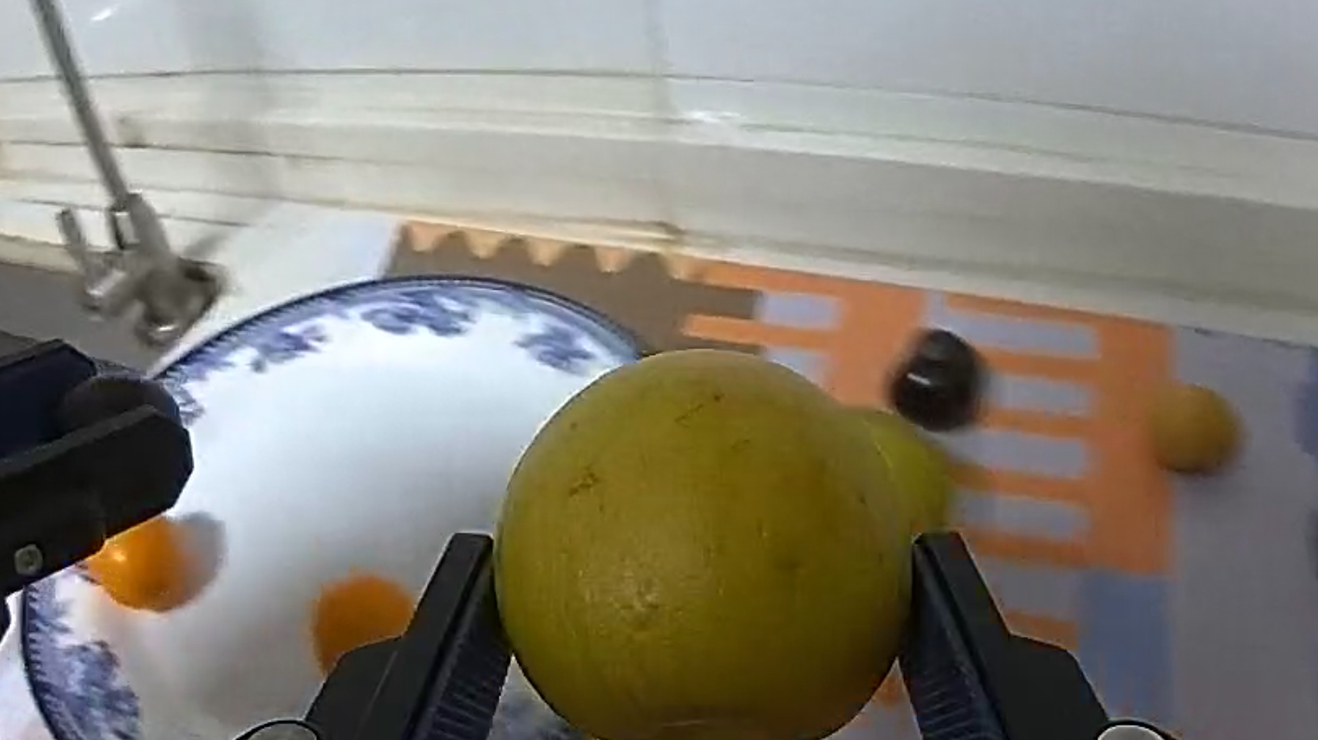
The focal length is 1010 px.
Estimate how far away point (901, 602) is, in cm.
10.9
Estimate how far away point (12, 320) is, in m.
0.428
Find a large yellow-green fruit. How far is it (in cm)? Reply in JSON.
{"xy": [702, 535], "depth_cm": 9.9}
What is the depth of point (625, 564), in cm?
9.9
